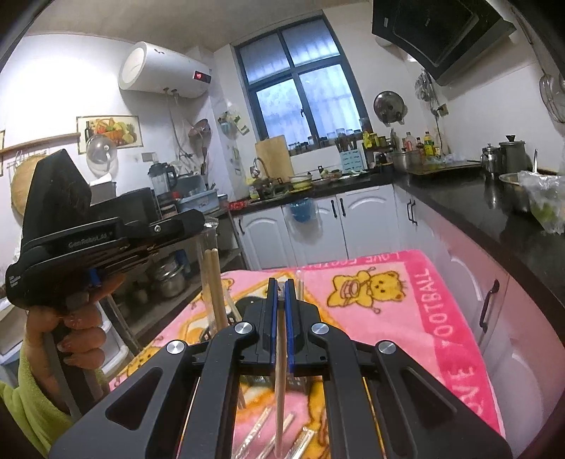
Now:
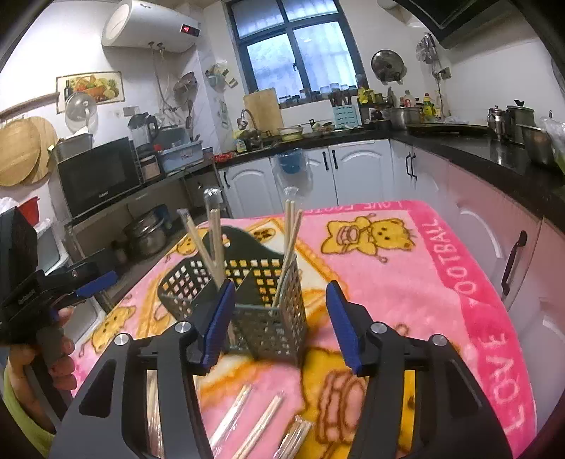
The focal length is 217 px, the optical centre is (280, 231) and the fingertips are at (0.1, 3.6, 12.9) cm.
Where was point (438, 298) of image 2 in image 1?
[416, 341]
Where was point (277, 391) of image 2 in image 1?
[290, 410]
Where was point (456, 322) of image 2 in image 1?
[430, 359]
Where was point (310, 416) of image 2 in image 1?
[314, 427]
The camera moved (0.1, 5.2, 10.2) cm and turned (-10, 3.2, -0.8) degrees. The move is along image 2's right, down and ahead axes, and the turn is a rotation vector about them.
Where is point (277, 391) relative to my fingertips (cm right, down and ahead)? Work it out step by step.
Same point in image 1: (290, 410)
Lens distortion: too large to triangulate
Depth ≈ 20.4 cm
Right of the camera ≈ -0.3 cm
Down from the camera ≈ 18.6 cm
Offset = (right, down, depth) - fingertips = (-0.3, 18.6, 20.4) - (0.1, 3.6, 12.9) = (-0.4, 15.0, 7.5) cm
Between the fingers? no
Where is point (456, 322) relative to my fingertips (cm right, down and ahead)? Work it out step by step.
Same point in image 1: (430, 359)
Lens distortion: too large to triangulate
Depth ≈ 19.7 cm
Right of the camera ≈ 23.2 cm
Down from the camera ≈ 12.0 cm
Offset = (right, down, depth) - fingertips = (23.2, 12.0, 19.7) - (0.1, 3.6, 12.9) = (23.1, 8.4, 6.8) cm
Between the fingers? no
